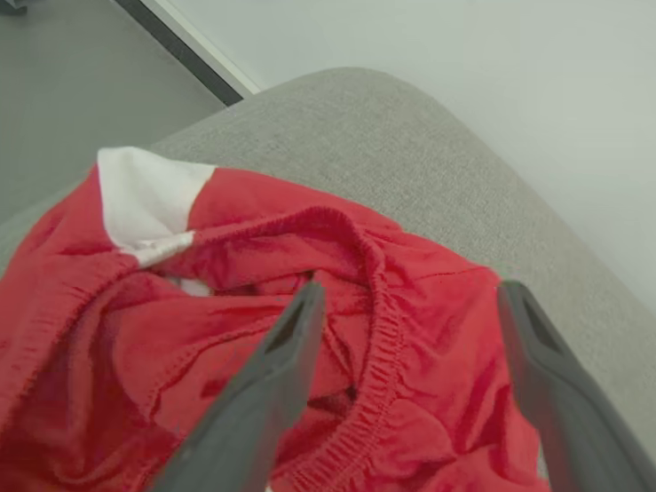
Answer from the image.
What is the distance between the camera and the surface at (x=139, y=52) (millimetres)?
Somewhere near 723 millimetres.
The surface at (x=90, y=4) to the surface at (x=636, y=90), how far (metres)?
Straight line: 0.773 metres.
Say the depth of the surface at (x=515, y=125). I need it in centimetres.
The depth is 42.4 centimetres.
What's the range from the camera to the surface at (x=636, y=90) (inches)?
I'd say 13.8 inches.
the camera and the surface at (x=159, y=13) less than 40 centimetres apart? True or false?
false
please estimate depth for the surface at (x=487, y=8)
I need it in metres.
It's 0.387 metres away.
